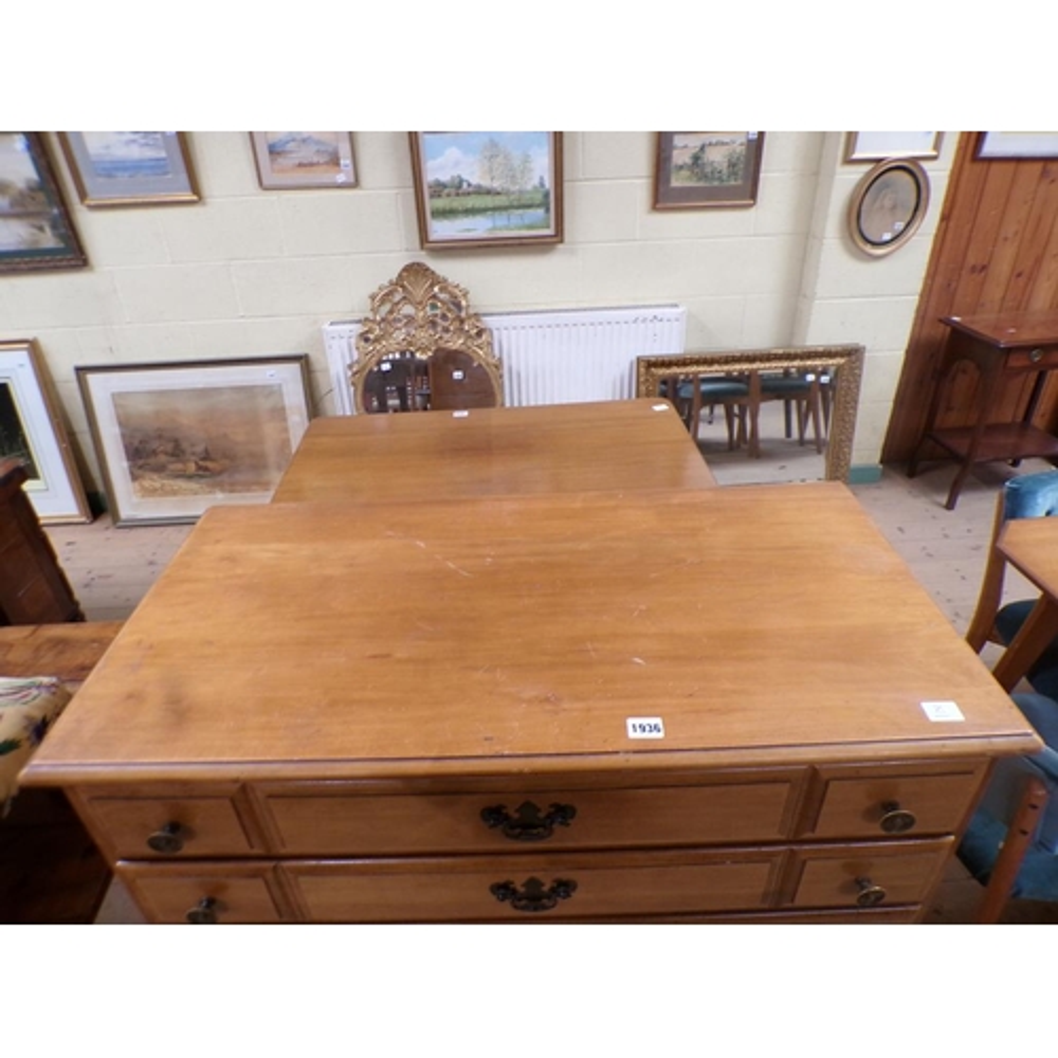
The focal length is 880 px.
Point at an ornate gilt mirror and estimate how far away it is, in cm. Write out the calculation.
Location: (771, 367)
Edges: (637, 360), (855, 415)
Span in pixels = sqrt((855 - 637)**2 + (415 - 360)**2) = 225 px
Actual span ~ 72.9 cm
Distance = focal length * actual span / span in pixels = 880 * 72.9 / 225 = 285.1 cm
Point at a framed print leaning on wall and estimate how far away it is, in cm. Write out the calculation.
Location: (193, 432)
Edges: (96, 453), (307, 409)
Span in pixels = sqrt((307 - 96)**2 + (453 - 409)**2) = 216 px
Actual span ~ 71.6 cm
Distance = focal length * actual span / span in pixels = 880 * 71.6 / 216 = 291.7 cm
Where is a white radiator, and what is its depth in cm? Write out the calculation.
Location: (549, 352)
Edges: (329, 365), (680, 343)
Span in pixels = sqrt((680 - 329)**2 + (365 - 343)**2) = 352 px
Actual span ~ 112.6 cm
Distance = focal length * actual span / span in pixels = 880 * 112.6 / 352 = 281.5 cm
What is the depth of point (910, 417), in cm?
319.2
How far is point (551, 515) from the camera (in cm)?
162.6
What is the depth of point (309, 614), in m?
1.458
